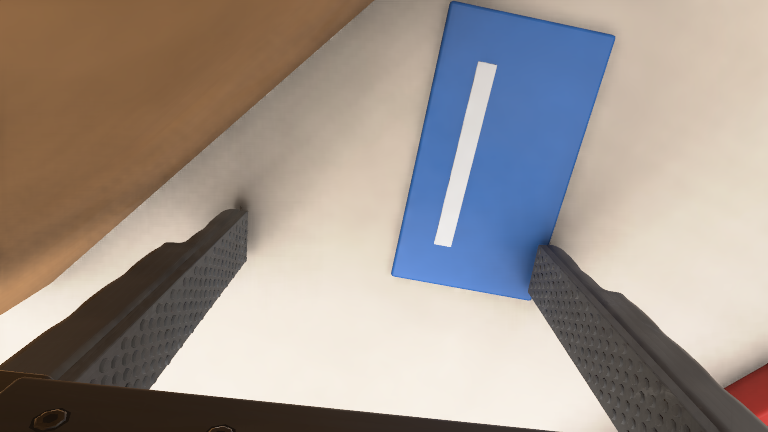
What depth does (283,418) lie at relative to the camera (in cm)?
7.2

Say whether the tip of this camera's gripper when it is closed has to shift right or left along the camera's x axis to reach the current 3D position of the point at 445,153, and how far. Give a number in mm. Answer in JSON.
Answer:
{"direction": "right", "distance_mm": 23}

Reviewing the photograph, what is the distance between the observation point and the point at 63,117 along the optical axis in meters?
0.064

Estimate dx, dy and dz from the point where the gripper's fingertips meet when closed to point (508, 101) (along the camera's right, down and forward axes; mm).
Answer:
(48, -64, -17)

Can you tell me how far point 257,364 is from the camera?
23.2 centimetres

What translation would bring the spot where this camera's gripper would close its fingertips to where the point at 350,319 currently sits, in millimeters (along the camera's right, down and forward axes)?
(-20, 34, 17)

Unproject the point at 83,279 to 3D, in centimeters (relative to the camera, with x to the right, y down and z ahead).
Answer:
(-14.2, 3.0, 21.8)

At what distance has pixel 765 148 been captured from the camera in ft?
0.653

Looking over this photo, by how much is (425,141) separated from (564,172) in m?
0.062

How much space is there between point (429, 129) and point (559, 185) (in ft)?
0.204

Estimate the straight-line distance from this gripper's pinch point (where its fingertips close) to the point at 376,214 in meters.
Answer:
0.018

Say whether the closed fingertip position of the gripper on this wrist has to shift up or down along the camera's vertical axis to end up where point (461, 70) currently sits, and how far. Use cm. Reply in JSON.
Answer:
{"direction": "up", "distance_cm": 7.5}

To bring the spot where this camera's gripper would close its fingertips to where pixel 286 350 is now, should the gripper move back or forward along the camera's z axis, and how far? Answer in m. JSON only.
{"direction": "forward", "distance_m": 0.022}

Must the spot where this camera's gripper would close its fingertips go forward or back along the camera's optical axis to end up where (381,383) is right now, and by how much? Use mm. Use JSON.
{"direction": "forward", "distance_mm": 28}

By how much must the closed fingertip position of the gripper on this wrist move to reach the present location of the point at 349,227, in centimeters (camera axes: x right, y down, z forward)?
(-1.9, -1.1, 0.3)

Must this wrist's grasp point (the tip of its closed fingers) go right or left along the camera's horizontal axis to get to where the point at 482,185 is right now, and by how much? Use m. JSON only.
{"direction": "right", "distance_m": 0.040}

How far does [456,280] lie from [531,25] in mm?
113

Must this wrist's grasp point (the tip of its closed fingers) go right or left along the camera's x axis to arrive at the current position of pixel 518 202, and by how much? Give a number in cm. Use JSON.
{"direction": "right", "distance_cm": 5.6}

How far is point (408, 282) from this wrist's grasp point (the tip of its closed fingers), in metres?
0.020

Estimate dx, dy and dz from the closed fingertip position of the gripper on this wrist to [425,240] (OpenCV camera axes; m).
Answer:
(0.015, -0.005, 0.001)
